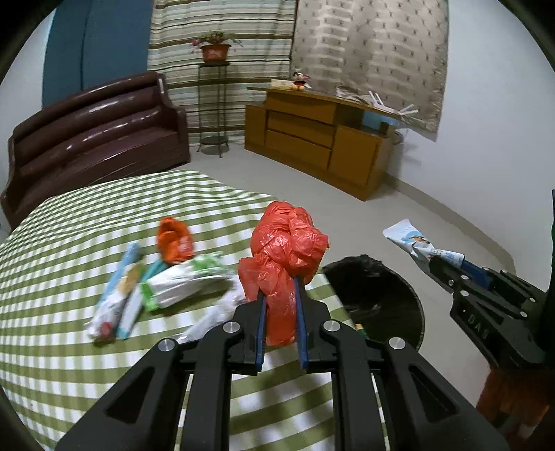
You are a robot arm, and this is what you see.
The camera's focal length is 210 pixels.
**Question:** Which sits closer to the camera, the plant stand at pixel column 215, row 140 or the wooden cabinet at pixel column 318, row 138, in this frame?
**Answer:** The wooden cabinet sits closer.

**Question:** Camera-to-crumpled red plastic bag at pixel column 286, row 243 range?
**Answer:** I'd estimate 0.12 m.

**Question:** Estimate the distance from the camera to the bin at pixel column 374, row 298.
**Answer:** It's 0.36 m away.

